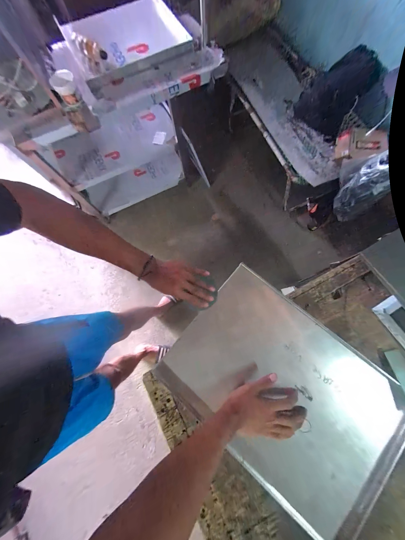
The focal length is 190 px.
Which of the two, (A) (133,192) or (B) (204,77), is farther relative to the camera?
(A) (133,192)

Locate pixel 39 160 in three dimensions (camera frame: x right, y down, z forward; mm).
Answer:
(-783, -526, 894)

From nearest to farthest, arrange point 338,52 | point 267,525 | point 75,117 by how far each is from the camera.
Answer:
point 267,525 → point 75,117 → point 338,52

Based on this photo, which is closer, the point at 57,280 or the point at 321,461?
the point at 321,461

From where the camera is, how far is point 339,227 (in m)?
1.309

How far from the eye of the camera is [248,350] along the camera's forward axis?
0.471 m

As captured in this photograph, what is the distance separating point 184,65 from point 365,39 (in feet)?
3.671

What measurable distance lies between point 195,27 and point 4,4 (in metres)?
0.783

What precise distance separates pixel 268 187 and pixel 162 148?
0.842m

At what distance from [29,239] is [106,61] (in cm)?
132.3

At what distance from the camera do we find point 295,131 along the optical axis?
125.8cm

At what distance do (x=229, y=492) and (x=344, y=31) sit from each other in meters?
2.155

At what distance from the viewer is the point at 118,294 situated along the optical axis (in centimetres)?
133.1

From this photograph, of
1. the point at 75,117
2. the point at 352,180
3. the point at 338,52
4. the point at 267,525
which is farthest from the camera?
the point at 338,52

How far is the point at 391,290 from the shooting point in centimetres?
47.6

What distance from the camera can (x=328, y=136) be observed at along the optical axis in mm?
1205

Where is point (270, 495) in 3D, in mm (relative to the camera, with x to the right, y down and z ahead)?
(139, 462, 381)

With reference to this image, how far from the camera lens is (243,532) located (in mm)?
369

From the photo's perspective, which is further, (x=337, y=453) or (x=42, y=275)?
(x=42, y=275)

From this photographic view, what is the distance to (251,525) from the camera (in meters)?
0.371

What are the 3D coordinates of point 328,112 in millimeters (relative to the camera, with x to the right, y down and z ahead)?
(824, -1031, 1211)

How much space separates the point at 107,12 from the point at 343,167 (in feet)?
4.768

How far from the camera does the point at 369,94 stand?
42.98 inches
